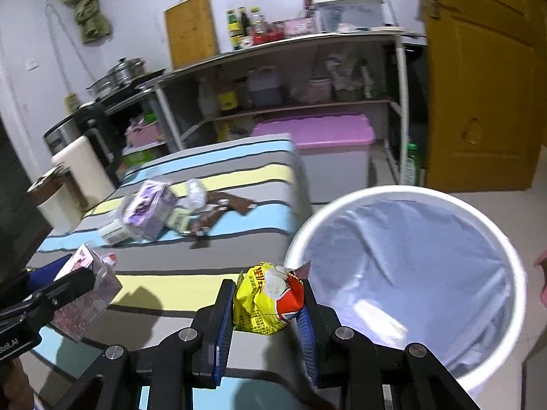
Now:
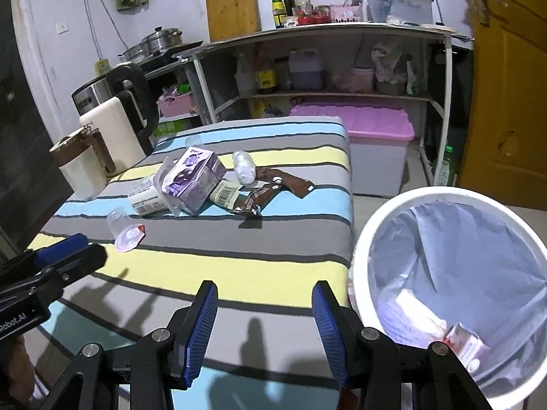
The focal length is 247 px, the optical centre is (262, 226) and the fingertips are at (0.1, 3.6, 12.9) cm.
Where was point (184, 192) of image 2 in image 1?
[143, 222]
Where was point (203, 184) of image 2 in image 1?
[159, 213]
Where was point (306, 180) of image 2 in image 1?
[249, 199]
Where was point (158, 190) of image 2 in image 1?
[121, 221]
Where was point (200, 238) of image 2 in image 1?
[159, 261]
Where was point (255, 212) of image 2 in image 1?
[201, 234]
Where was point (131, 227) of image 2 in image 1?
[103, 256]
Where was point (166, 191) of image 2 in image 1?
[127, 222]
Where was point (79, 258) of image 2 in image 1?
[67, 282]
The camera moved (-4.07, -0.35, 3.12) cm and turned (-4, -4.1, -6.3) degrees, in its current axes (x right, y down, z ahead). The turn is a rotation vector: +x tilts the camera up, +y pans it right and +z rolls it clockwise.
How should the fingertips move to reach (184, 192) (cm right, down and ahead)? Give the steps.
In image 1: (143, 222)
Lens distortion: too large to triangulate
Estimated depth: about 25.9 cm
Right of the camera: about -8.6 cm
Down from the camera: about -3.7 cm
Offset = (right, down, depth) - fingertips = (-8.6, -3.7, 25.9) - (0.1, 3.6, 12.9) = (-8.7, -7.3, 13.0) cm
Between the fingers? no
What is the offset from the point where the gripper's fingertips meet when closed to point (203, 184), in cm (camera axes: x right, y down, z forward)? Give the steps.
In image 1: (159, 213)
Lens distortion: too large to triangulate
Estimated depth: about 27.3 cm
Right of the camera: about -6.7 cm
Down from the camera: about -4.8 cm
Offset = (right, down, depth) - fingertips = (-6.7, -4.8, 27.3) - (0.1, 3.6, 12.9) = (-6.8, -8.4, 14.4) cm
Between the fingers? no
